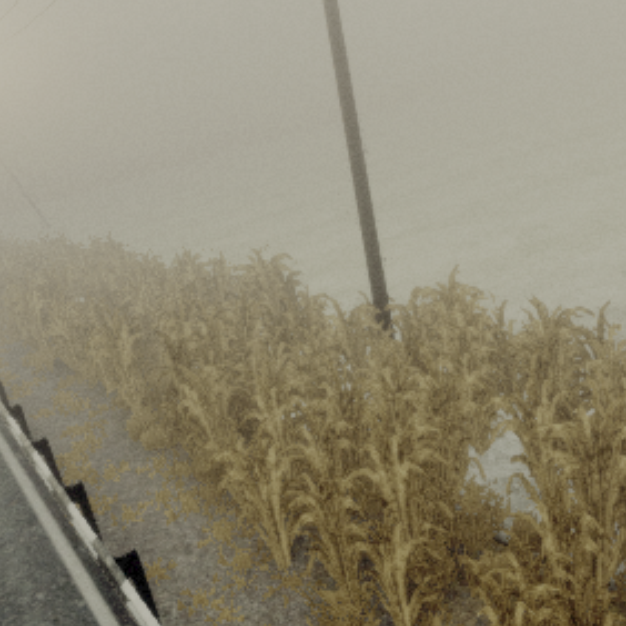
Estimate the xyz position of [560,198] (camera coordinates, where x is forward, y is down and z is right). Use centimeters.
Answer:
(2339, -380, 778)

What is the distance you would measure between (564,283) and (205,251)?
642 inches

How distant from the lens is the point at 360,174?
12.5m

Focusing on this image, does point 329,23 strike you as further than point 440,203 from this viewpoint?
No

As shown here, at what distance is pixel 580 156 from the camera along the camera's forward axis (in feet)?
95.9

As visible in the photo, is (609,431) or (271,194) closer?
(609,431)

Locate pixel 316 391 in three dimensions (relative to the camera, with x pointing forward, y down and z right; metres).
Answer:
(11.17, 1.14, -0.01)

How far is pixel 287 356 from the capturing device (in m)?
12.2

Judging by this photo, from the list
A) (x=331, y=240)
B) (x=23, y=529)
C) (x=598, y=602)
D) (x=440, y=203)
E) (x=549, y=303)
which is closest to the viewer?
(x=598, y=602)

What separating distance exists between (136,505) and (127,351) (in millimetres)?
3112

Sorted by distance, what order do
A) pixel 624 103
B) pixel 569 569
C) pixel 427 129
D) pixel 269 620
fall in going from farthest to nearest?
pixel 427 129 → pixel 624 103 → pixel 269 620 → pixel 569 569

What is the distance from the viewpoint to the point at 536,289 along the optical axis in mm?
16014

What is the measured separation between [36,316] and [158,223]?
22.3 metres

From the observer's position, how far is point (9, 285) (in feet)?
68.8

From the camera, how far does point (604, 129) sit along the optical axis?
109 ft

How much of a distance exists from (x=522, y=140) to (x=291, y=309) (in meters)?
26.3

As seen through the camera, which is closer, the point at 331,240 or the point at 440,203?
the point at 331,240

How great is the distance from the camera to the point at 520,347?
371 inches

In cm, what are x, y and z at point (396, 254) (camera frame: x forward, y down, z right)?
(2152, -188, 239)
